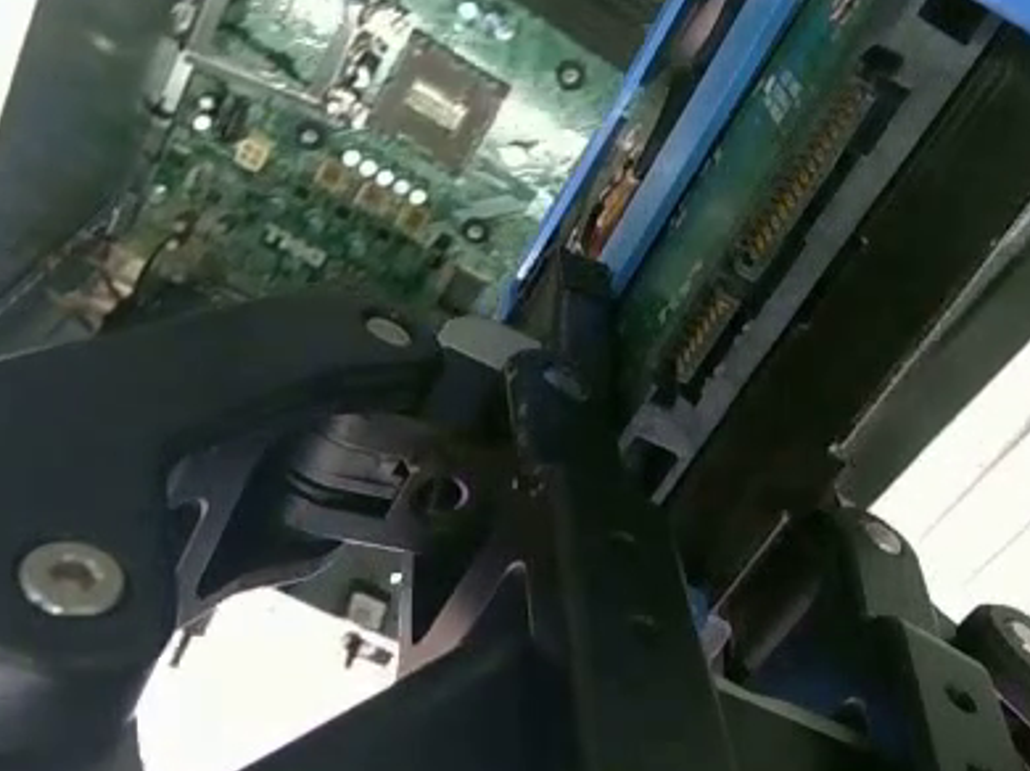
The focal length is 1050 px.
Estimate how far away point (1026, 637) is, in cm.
11.8
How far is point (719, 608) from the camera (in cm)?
13.0
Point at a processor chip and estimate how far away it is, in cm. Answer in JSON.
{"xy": [439, 101], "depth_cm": 40.2}
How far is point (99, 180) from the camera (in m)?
0.388
